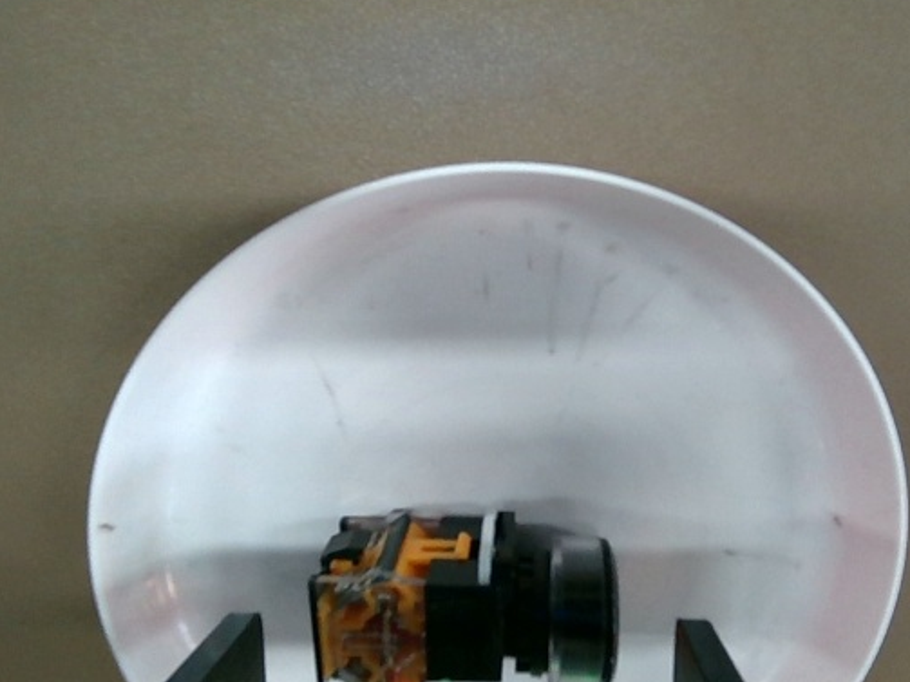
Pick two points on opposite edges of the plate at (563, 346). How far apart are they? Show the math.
Real size ≈ 17.9 cm
Opposite edges: (93, 487), (903, 487)
Apparent size = 903 - 93 = 810 px
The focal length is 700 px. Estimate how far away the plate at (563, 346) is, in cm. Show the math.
Distance = focal length · real size / apparent size = 700 · 17.9 / 810 = 15.5 cm
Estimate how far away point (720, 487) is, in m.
0.17
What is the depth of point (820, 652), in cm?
17.8
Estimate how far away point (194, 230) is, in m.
0.15
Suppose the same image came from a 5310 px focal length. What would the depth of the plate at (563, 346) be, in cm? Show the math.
Distance = focal length · real size / apparent size = 5310 · 17.9 / 810 = 117.3 cm
